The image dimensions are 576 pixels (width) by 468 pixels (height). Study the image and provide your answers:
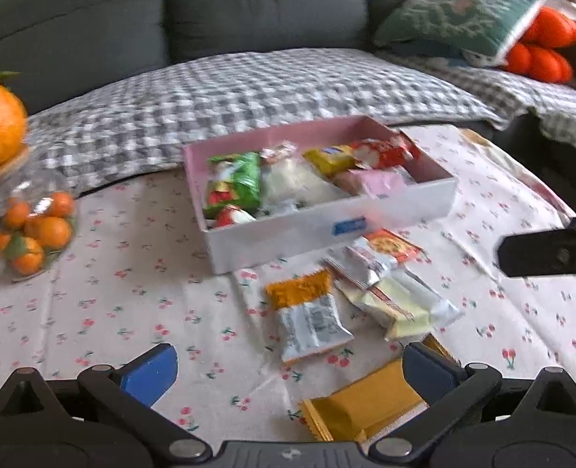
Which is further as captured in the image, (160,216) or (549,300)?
(160,216)

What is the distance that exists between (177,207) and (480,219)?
33.3 cm

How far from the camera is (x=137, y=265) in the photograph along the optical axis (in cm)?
31.5

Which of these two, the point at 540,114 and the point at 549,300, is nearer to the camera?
the point at 549,300

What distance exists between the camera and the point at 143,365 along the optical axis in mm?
102

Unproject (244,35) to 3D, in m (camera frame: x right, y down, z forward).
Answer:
(-0.111, -0.513, 0.795)

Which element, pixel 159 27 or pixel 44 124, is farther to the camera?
pixel 159 27

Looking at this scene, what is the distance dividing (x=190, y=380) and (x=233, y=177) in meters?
0.192

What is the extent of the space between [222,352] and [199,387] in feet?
0.105

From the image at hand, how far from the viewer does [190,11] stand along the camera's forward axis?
0.759 metres

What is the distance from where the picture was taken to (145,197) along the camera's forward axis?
401 millimetres

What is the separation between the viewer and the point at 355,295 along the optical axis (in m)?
0.260

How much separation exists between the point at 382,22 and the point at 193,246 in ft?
3.077

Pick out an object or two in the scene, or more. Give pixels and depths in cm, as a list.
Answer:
- gold packet (363, 403): 18.2 cm
- counter (105, 293): 28.9 cm

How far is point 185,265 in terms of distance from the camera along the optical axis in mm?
309

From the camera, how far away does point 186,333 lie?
0.823 ft

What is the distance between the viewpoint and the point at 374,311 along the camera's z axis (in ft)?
0.774

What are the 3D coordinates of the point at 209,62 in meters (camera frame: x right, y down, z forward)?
(-0.186, -0.410, 0.749)
